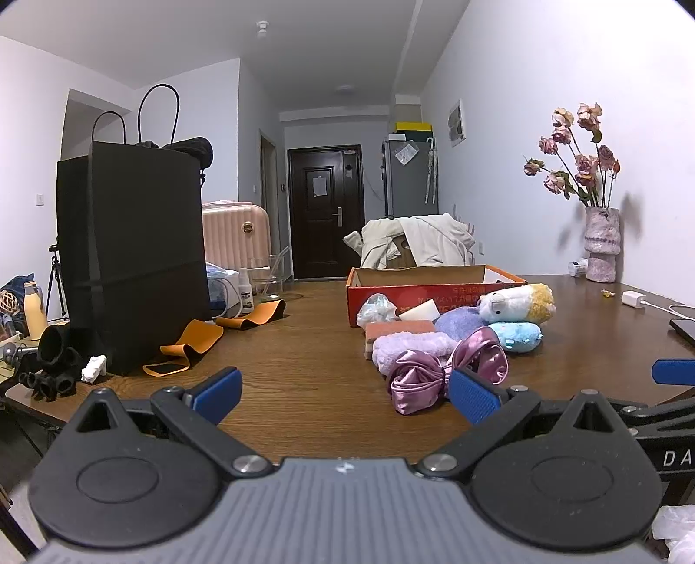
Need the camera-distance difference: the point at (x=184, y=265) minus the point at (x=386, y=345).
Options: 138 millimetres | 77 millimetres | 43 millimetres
138 millimetres
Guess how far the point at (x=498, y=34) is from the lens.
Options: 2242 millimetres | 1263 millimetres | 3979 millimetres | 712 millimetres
1263 millimetres
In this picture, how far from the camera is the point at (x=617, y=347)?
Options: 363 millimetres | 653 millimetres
363 millimetres
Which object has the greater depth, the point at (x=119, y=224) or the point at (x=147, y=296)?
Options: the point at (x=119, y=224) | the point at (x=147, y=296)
the point at (x=147, y=296)
